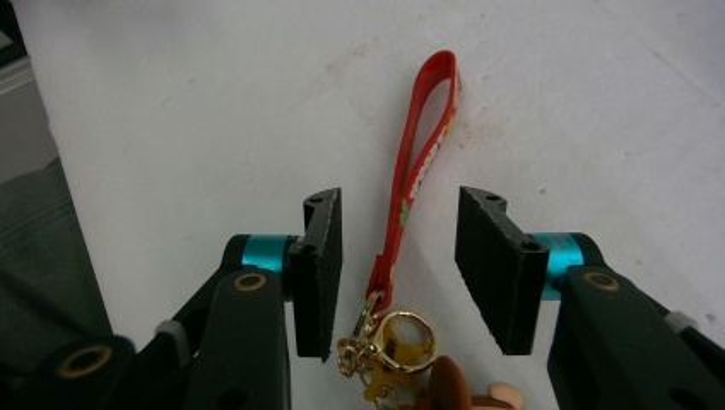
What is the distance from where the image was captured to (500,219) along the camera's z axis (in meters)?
0.085

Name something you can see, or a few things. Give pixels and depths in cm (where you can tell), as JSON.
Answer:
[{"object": "small brown charm", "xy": [457, 386], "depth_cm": 10.7}, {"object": "flat red strap", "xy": [423, 144]}]

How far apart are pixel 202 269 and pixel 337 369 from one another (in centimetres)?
7.1

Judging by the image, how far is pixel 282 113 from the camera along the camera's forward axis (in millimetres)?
175

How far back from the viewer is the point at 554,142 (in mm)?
153

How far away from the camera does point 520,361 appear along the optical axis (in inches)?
5.05

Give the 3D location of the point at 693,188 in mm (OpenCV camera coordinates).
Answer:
(126, -6, 140)

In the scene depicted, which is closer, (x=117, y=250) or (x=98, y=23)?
(x=117, y=250)

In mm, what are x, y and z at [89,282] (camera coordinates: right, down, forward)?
(-183, 53, 247)

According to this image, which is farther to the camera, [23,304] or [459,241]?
[23,304]

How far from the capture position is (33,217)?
24.6 cm

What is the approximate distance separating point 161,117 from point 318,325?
0.158 metres

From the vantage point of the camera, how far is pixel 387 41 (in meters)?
0.179

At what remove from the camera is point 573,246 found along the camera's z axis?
0.257 feet

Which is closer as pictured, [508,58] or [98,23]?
[508,58]

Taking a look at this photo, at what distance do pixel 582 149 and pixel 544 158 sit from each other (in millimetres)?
15

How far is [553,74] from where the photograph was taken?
0.162 m

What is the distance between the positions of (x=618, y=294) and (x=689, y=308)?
9.7 cm
